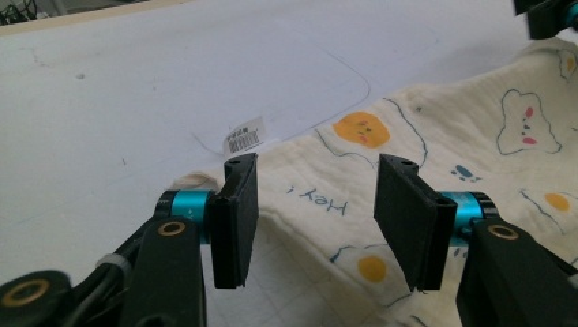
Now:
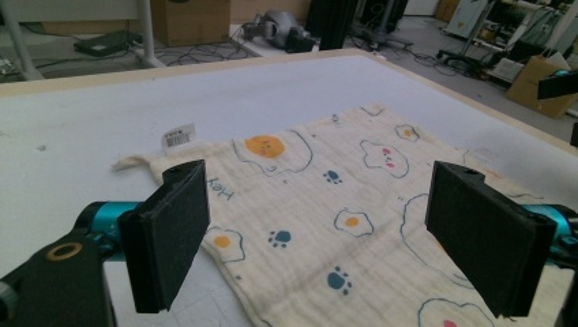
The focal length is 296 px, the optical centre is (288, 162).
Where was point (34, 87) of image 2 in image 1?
[64, 20]
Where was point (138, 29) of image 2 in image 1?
out of view
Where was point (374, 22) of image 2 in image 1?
out of view
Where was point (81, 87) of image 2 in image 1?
[109, 17]
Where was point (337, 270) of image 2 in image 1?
hidden
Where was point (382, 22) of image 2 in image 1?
out of view
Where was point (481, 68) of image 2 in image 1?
out of view
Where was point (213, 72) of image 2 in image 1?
out of view
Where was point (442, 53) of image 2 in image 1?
out of view
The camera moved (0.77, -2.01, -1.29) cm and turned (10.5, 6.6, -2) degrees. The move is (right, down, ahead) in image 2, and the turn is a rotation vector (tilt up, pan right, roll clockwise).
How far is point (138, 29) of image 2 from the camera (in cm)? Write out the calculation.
In image 1: out of view, so can't triangulate
Estimated depth ≈ 205.6 cm
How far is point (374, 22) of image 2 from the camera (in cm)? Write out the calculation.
In image 1: out of view, so can't triangulate
Estimated depth ≈ 363.4 cm
